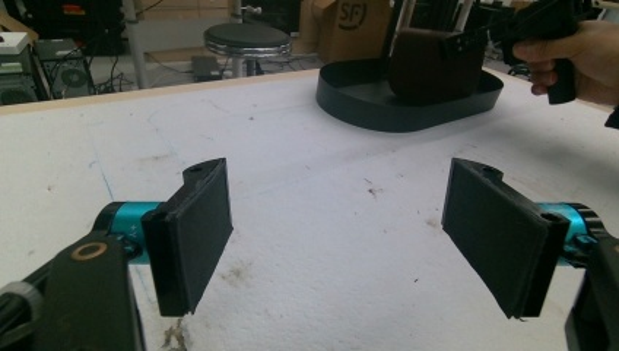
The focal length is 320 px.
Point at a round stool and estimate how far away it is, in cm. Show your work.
Pixel: (241, 40)
Edge pixels: (210, 49), (289, 49)
Span in pixels = 289 - 210 = 79 px
True span ≈ 27.0 cm
Distance = focal length × true span / span in pixels = 320 × 27.0 / 79 = 109.4 cm
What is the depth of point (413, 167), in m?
0.292
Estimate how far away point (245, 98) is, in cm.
37.7
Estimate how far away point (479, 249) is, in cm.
9.0
